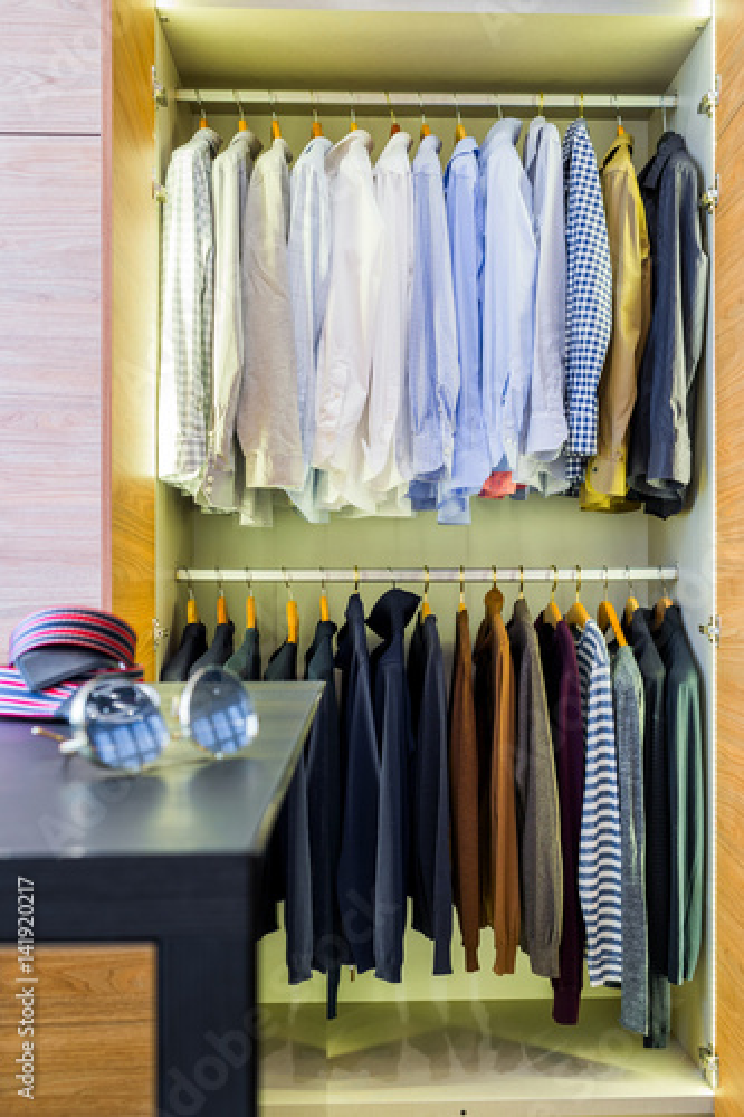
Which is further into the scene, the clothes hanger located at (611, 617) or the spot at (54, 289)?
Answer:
The clothes hanger located at (611, 617)
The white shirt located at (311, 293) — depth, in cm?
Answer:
271.6 centimeters
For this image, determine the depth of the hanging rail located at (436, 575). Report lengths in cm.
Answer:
278.6 centimeters
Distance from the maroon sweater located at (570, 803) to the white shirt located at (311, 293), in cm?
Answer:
105.4 centimeters
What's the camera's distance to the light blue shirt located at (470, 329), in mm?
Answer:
2700 millimeters
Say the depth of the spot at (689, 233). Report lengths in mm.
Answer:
2711 millimeters
